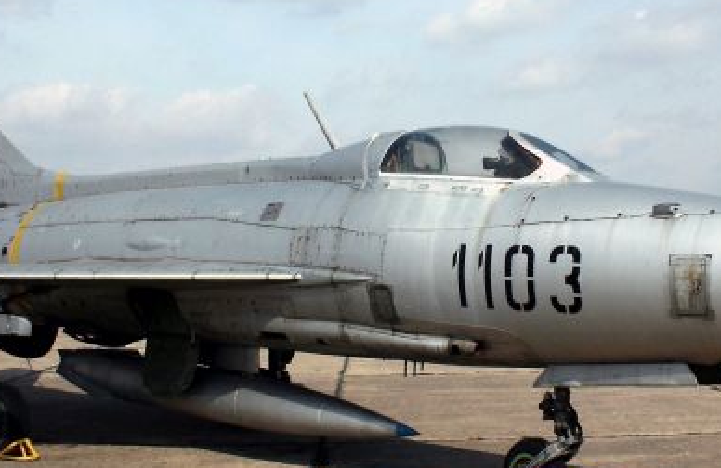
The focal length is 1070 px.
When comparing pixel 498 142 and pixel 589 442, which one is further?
pixel 589 442

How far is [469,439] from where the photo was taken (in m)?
10.1

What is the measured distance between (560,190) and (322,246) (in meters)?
1.99

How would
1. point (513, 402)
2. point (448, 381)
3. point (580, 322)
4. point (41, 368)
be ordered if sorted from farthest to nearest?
point (41, 368), point (448, 381), point (513, 402), point (580, 322)

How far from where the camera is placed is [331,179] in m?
8.82

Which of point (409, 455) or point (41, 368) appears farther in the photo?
point (41, 368)

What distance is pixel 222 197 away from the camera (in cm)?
960

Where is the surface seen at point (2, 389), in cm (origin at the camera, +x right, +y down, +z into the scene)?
(-329, 143, 1001)

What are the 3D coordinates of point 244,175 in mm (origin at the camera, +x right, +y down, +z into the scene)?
(-1067, -539, 9913)

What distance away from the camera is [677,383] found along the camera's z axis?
6.40 m

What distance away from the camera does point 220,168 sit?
10.2 m

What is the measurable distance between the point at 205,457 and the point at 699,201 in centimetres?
484

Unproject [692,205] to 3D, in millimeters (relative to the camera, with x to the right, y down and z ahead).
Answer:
(2080, -181, 6585)

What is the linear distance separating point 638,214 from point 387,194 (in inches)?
84.5

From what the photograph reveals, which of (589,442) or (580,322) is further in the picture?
(589,442)

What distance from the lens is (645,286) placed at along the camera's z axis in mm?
6408

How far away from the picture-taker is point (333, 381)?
602 inches

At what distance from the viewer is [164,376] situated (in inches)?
367

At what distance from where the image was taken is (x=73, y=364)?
1050 centimetres

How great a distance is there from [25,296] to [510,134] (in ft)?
16.0

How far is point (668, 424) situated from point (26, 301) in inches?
250

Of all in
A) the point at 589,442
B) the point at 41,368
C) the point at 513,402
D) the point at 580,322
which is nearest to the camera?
the point at 580,322

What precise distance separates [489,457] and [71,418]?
5.17m
